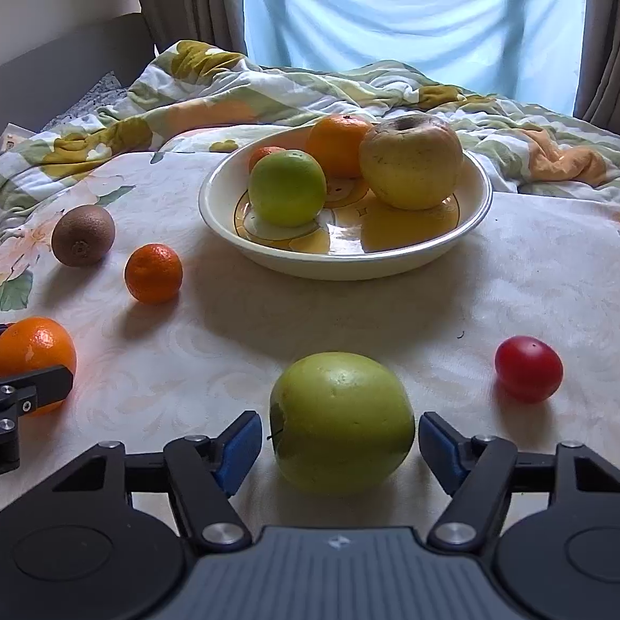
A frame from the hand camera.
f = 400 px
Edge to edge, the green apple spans 5 cm.
